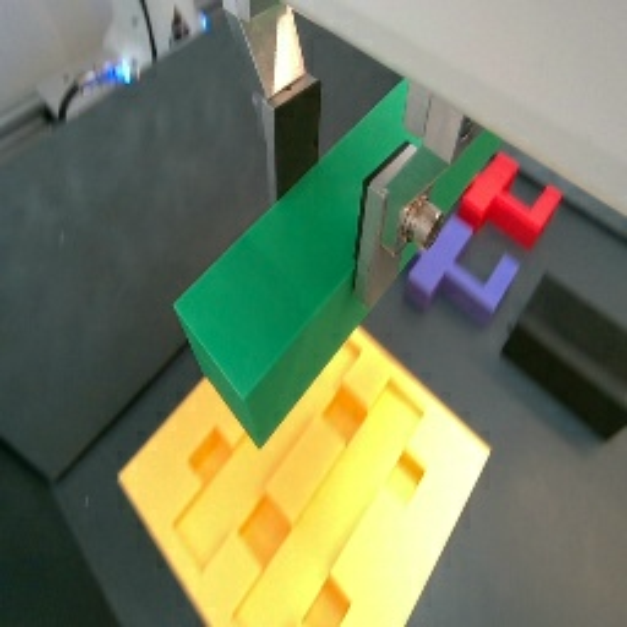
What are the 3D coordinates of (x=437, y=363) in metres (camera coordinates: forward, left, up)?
(0.433, -0.148, -0.040)

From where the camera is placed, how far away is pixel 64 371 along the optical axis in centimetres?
37.2

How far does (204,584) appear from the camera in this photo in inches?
11.51

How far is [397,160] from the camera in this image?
123mm

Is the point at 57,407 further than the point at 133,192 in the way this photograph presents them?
No

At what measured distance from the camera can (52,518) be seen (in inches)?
13.69

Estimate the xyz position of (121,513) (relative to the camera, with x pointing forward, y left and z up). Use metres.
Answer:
(0.365, 0.177, -0.142)

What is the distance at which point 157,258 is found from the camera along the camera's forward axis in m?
0.417

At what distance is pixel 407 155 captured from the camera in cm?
12.4

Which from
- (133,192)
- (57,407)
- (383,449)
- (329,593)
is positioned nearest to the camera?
(329,593)

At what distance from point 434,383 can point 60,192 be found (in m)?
0.408

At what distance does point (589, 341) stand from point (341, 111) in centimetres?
38.0

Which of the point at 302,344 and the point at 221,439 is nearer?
the point at 302,344

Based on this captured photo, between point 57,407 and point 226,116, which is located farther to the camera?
point 226,116

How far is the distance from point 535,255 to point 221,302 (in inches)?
19.34

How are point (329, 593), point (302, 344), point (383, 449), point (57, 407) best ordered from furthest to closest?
point (57, 407)
point (383, 449)
point (329, 593)
point (302, 344)

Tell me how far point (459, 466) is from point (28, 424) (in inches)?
15.55

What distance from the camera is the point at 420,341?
17.55 inches

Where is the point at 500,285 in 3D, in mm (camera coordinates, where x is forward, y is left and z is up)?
(442, -226, 27)

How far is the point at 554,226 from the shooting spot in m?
0.521

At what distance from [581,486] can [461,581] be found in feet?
0.478

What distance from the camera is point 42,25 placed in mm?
693
